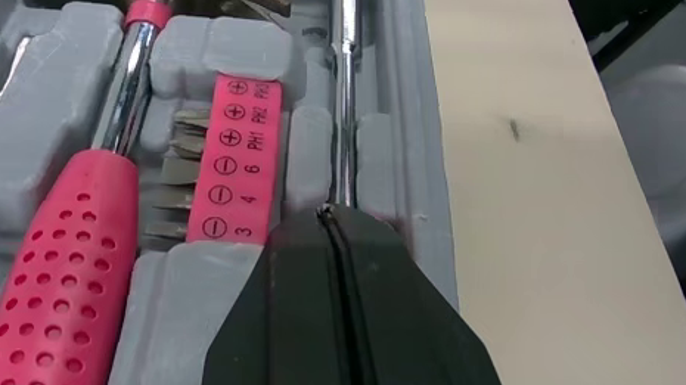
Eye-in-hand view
Question: Say someone nudges the pink bit strip straight toward the middle of the picture. Would it slide right or left?
Answer: right

Question: To retreat from the pink bit strip, should a gripper at the image's centre head left or right in the picture?
Answer: right

